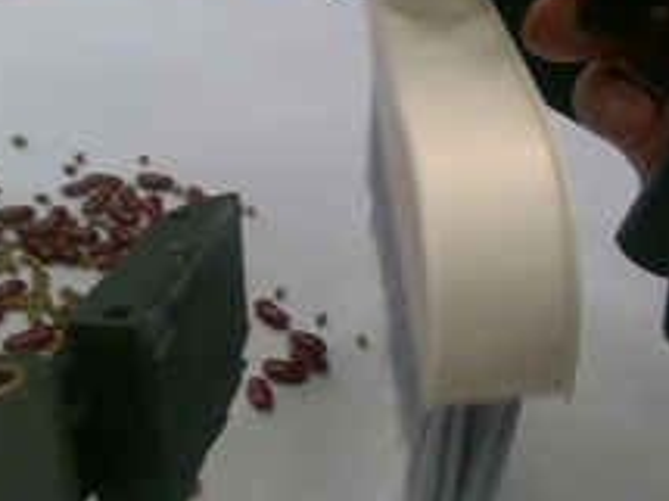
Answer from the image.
[request] Which is closest to the camera between the spot at pixel (350, 213) and the spot at pixel (259, 465)? Tell me briefly.
[reply] The spot at pixel (259, 465), it seems.
[request] Which is closest to the camera between the spot at pixel (113, 331) and the spot at pixel (595, 387)? Tell me briefly.
[reply] The spot at pixel (113, 331), it seems.
[request] Which is closest to the camera between the spot at pixel (539, 29) and the spot at pixel (651, 409)? Tell me briefly.
[reply] The spot at pixel (539, 29), it seems.
[request] What's the z-distance of the spot at pixel (188, 197) from the camera? Tell me briefly.
[reply] 320 millimeters, roughly.
